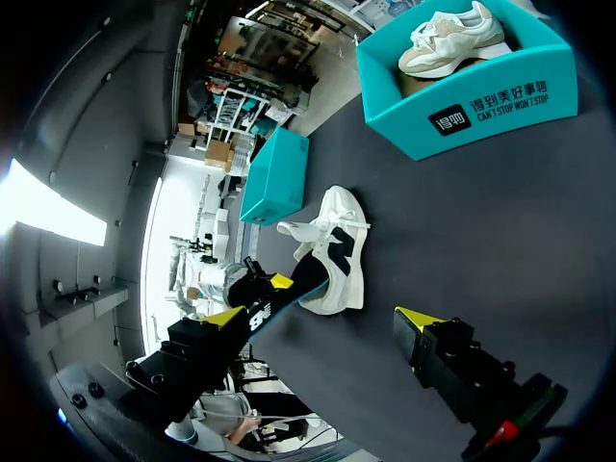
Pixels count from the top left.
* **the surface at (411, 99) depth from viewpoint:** 20 cm.
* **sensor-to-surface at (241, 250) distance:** 144 cm.
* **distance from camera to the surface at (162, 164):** 362 cm.
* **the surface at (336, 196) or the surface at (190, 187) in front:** The surface at (336, 196).
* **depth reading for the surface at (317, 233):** 39 cm.
